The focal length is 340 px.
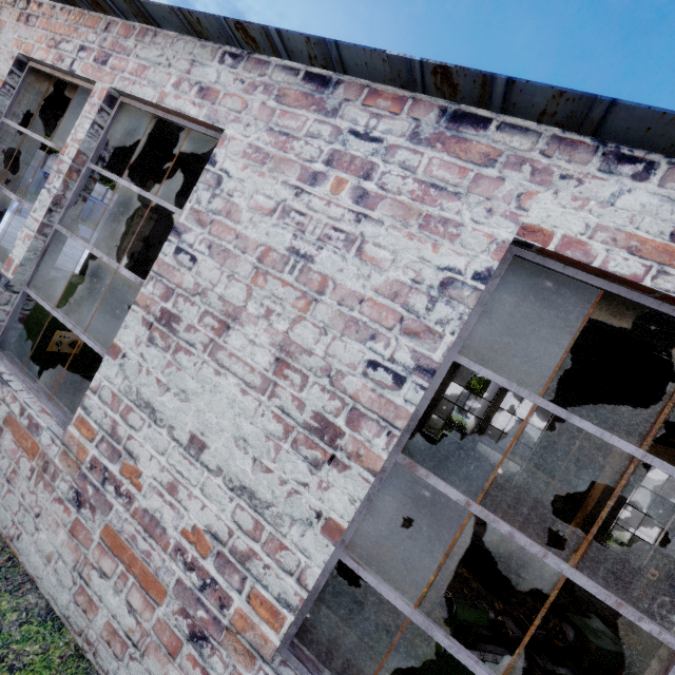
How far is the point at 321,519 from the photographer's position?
2238 mm

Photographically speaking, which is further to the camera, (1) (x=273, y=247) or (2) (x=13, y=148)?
(2) (x=13, y=148)

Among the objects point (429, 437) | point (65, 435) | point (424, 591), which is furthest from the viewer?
point (429, 437)

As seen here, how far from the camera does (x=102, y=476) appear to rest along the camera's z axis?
9.45ft

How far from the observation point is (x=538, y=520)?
11906 mm

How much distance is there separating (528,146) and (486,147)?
0.81 ft

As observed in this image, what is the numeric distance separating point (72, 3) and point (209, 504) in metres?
5.71

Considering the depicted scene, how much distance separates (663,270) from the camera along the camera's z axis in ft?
6.00

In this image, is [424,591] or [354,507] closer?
[354,507]

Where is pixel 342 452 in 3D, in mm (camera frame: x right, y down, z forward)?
(32, 771, 2252)

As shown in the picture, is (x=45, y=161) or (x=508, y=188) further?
(x=45, y=161)

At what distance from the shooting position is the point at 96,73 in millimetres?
3658

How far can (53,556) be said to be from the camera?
294cm

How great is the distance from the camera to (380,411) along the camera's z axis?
2.21m

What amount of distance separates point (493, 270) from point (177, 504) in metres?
2.83

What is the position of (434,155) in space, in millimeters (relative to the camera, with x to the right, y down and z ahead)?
(665, -1254, 2326)

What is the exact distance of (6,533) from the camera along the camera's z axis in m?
3.15

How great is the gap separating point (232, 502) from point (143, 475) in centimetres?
86

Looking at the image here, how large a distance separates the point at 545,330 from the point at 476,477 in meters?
8.53

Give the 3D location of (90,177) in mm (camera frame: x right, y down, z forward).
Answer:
(-2782, -1798, 3797)

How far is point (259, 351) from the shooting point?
8.38 feet

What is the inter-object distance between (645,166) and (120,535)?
4.43 meters

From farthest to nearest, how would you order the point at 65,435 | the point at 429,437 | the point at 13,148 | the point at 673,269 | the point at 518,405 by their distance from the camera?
the point at 518,405
the point at 429,437
the point at 13,148
the point at 65,435
the point at 673,269
